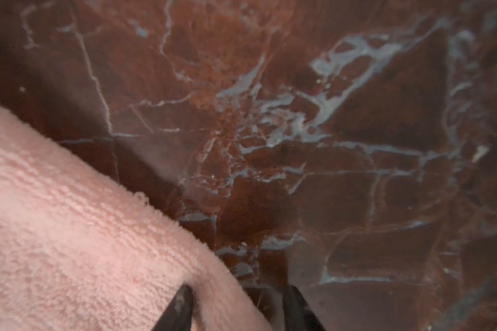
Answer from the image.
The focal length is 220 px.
From the tips of the fingers, how far is it to the pink towel at (46, 243) (meters)? Answer: 0.073 m.
